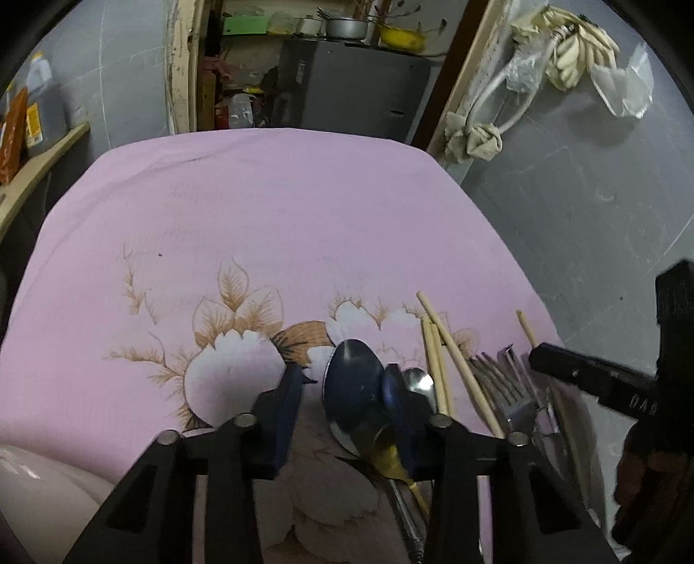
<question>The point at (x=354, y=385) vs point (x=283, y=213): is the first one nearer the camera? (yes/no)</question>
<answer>Yes.</answer>
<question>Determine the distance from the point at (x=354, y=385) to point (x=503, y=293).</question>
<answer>164 mm.</answer>
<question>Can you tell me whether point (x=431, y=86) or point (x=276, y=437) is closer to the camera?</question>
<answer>Point (x=276, y=437).</answer>
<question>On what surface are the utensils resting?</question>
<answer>The utensils are resting on a table covered with a pink cloth that has a floral pattern.</answer>
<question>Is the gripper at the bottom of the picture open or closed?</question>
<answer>The gripper is open, as there is a visible gap between its two black fingers.</answer>
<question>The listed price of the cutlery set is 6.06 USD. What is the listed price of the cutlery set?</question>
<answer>The listed price of the cutlery set is 6.06 USD.</answer>
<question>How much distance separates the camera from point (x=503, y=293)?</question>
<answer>198 mm.</answer>
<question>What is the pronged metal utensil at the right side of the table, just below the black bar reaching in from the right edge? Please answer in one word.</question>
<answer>Fork</answer>
